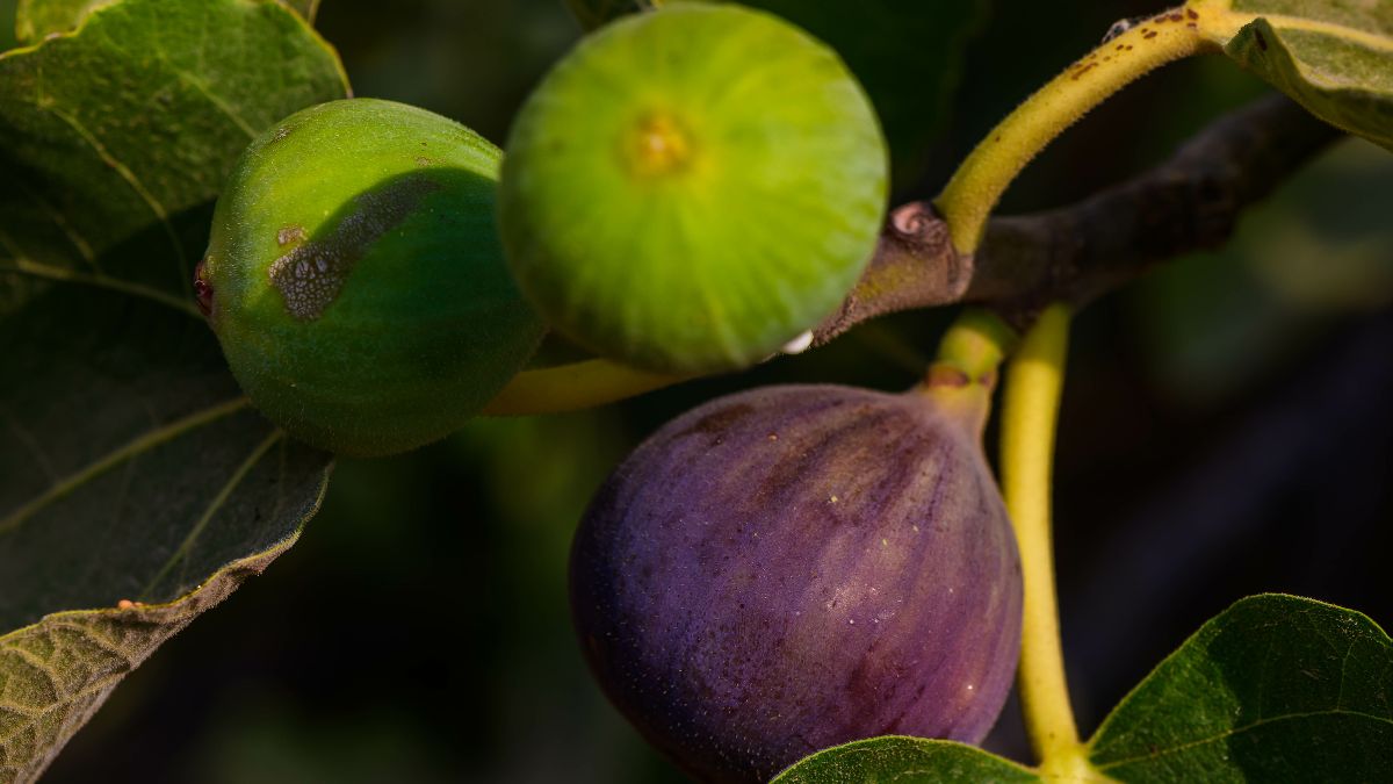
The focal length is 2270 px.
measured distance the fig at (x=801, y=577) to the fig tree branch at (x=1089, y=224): 7.3 cm
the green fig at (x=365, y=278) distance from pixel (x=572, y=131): 4.3 cm
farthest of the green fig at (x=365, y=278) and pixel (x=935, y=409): pixel (x=935, y=409)
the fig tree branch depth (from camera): 27.0 cm
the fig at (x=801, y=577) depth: 22.0 cm
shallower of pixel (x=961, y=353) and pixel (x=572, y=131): pixel (x=572, y=131)
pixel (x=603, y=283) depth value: 17.8 cm
